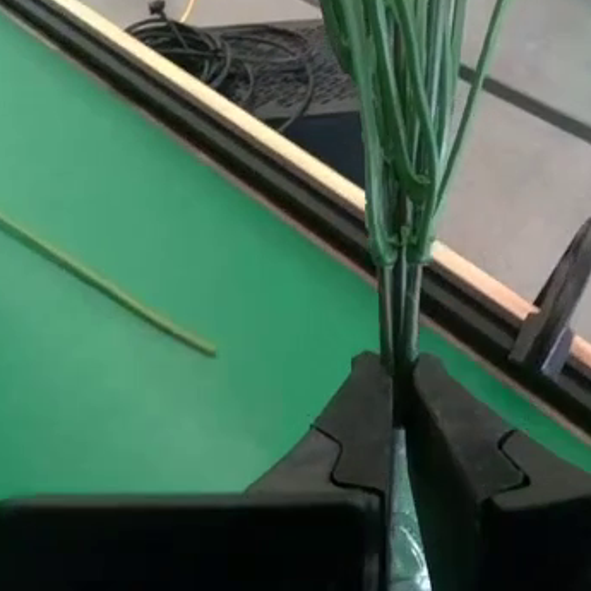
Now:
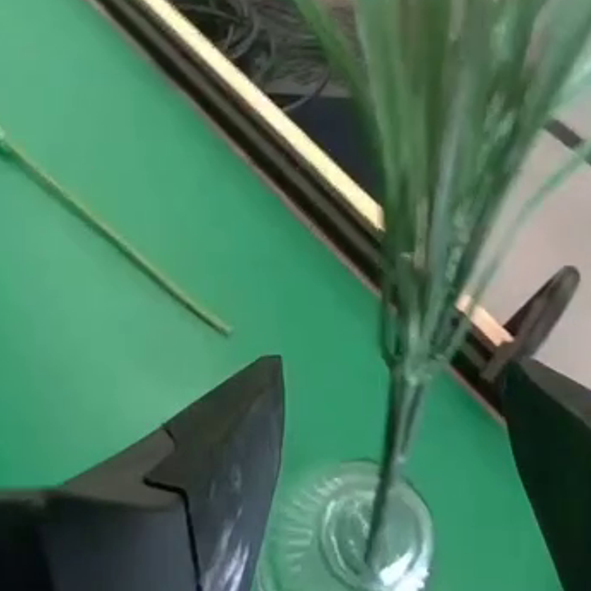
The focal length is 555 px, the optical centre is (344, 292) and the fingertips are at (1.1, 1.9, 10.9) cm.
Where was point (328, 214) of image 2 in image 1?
[318, 214]
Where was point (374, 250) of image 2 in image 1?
[368, 238]
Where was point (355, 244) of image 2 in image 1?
[347, 236]
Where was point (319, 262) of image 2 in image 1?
[309, 262]
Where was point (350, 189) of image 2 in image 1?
[333, 178]
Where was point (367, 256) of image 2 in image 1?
[359, 245]
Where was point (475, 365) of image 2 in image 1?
[502, 347]
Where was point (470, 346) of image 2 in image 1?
[492, 325]
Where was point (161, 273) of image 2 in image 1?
[134, 300]
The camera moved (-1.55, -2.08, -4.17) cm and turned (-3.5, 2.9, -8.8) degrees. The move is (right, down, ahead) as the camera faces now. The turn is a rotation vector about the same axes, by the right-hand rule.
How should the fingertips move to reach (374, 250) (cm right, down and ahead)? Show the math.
Same point in image 1: (368, 238)
Lens distortion: small
With the camera's turn undone = (368, 238) rotated by (3.5, -2.9, 8.8) degrees = (351, 206)
Parallax in y = 206 - 250 = -44 px
Pixels from centre = 206 - 292 = -86 px
Depth = (focal length * move down - pixels from centre * move ahead) / parallax = (555 * (-2.08) - (-86) * (-4.17)) / (-44) = (-1154.4 - 358.62) / (-44) = -1513.02 / (-44) = 34.4 cm
Right of the camera = (x - centre x) * depth / focal length = (374 - 344) * 34.4 / 555 = 1.9 cm
Down from the camera = (y - centre y) * depth / focal length = (250 - 292) * 34.4 / 555 = -2.6 cm
Offset = (right, down, depth) - fingertips = (1.9, -2.6, 34.4) - (1.1, 1.9, 10.9) = (0.8, -4.5, 23.5) cm
Would closing now pinch that exact spot? no
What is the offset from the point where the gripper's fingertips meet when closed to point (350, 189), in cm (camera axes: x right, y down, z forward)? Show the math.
Same point in image 1: (333, 178)
Lens distortion: small
With the camera's turn undone = (333, 178) rotated by (3.5, -2.9, 8.8) degrees = (325, 140)
Parallax in y = 140 - 189 = -49 px
Pixels from centre = 140 - 292 = -152 px
Depth = (focal length * move down - pixels from centre * move ahead) / parallax = (555 * (-2.08) - (-152) * (-4.17)) / (-49) = (-1154.4 - 633.84) / (-49) = -1788.24 / (-49) = 36.5 cm
Right of the camera = (x - centre x) * depth / focal length = (350 - 344) * 36.5 / 555 = 0.4 cm
Down from the camera = (y - centre y) * depth / focal length = (189 - 292) * 36.5 / 555 = -6.8 cm
Offset = (right, down, depth) - fingertips = (0.4, -6.8, 36.5) - (1.1, 1.9, 10.9) = (-0.7, -8.7, 25.6) cm
Would closing now pinch that exact spot? no
